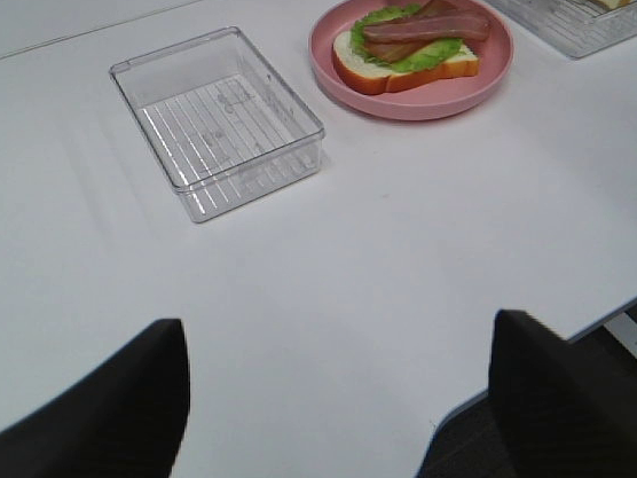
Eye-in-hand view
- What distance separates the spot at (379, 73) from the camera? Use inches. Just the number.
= 21.6
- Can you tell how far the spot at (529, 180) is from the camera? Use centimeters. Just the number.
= 48.4
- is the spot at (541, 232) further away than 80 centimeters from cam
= No
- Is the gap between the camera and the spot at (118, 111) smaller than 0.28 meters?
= No
